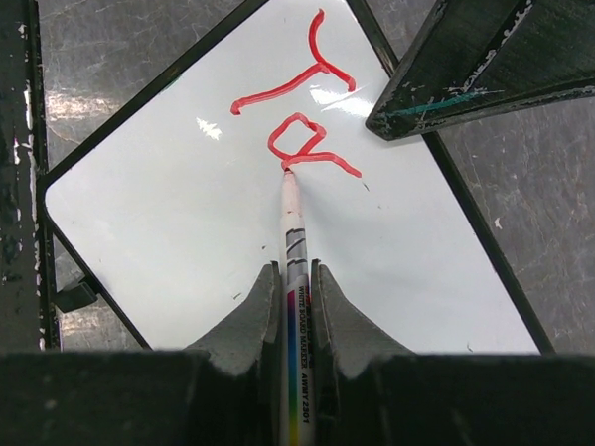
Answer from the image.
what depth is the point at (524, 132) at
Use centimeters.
38.6 cm.
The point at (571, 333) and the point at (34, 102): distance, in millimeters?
488 mm.
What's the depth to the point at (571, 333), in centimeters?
40.9 cm.
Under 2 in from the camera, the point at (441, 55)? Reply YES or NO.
NO.
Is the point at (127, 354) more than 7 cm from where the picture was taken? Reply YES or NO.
NO.
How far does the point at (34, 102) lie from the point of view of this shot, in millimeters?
269 mm.
